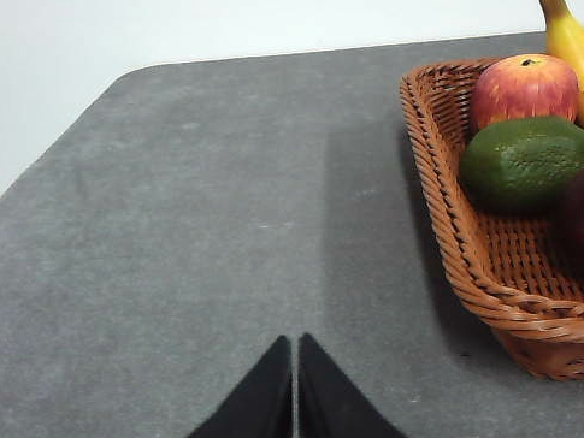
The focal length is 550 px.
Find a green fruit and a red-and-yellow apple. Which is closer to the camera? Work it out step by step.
Green fruit: at (520, 161), depth ≈ 30.8 cm
Red-and-yellow apple: at (525, 86), depth ≈ 35.3 cm
Depths: 30.8 < 35.3
Closer: green fruit
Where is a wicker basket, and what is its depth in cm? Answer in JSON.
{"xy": [566, 326], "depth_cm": 19.7}
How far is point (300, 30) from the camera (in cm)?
68.4
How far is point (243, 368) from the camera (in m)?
0.27
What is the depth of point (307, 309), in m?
0.30
